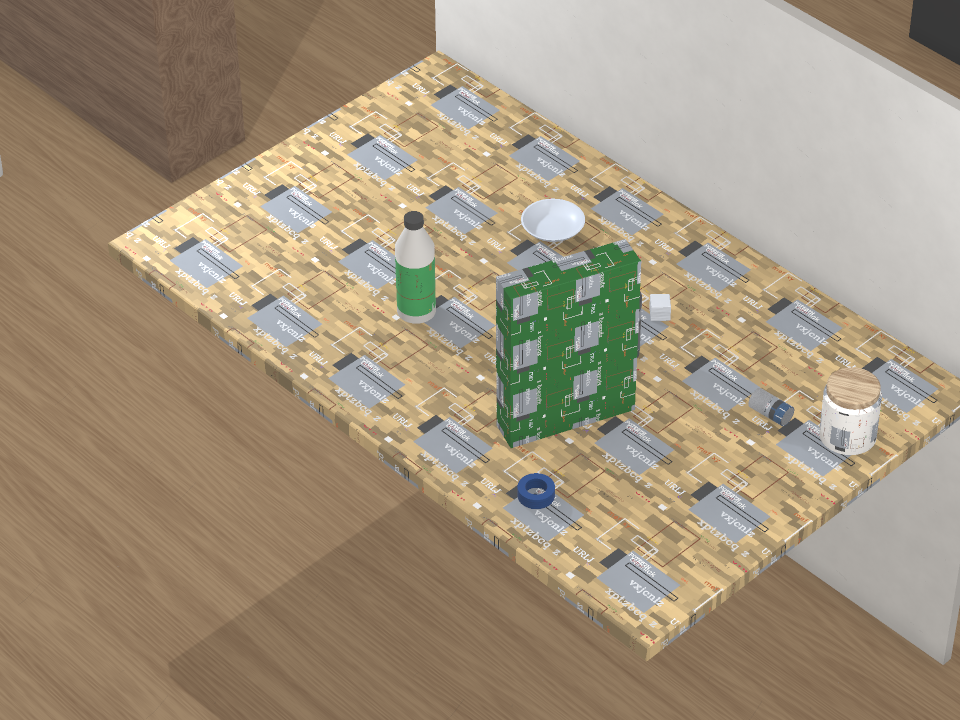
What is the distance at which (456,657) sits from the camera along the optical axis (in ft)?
15.188

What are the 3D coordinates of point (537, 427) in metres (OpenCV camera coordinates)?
(0.084, 0.099, 4.096)

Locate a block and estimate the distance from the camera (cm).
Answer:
[660, 307], 428.2 cm

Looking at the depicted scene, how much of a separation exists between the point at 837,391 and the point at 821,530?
0.694m

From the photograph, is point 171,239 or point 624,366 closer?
point 624,366

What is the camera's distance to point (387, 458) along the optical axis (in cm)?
410.7

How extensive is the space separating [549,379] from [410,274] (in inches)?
12.77

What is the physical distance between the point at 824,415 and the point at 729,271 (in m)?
0.404

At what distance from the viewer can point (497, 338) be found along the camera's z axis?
4.010 meters

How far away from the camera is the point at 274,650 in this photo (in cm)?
464.3

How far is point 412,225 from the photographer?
13.730 ft

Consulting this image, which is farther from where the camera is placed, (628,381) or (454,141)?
(454,141)

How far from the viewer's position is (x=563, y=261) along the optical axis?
12.977 ft

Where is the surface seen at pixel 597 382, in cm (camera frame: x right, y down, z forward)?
(17.2, 3.3, 408.5)

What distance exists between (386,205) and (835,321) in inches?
29.70

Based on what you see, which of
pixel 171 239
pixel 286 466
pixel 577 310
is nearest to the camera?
pixel 577 310

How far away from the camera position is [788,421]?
4.134m

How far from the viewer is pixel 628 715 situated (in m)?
4.537
